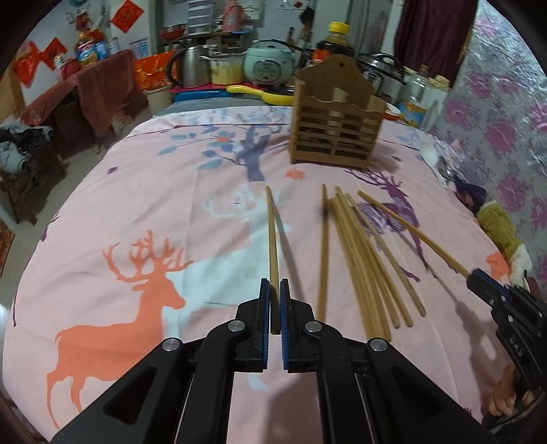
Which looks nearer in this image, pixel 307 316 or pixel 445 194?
pixel 307 316

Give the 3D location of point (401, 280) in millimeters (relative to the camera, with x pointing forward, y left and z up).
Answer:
(205, -146, -56)

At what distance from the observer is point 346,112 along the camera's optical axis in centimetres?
27.2

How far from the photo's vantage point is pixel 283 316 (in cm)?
8.8

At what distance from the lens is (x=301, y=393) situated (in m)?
0.128

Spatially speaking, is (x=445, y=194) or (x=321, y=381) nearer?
(x=321, y=381)

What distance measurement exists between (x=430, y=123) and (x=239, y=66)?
852 mm

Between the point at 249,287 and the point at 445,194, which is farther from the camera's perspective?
the point at 445,194

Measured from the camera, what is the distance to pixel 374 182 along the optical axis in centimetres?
32.6

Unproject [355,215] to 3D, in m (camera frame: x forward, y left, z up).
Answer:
(0.262, -0.106, 0.022)

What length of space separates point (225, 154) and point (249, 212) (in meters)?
0.138

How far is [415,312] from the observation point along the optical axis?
179mm

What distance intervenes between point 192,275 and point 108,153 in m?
0.404

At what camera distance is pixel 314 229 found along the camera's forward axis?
0.792 ft

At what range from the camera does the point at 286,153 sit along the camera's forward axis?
0.352m

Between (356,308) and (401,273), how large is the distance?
3.05 inches

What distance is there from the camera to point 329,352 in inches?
2.46
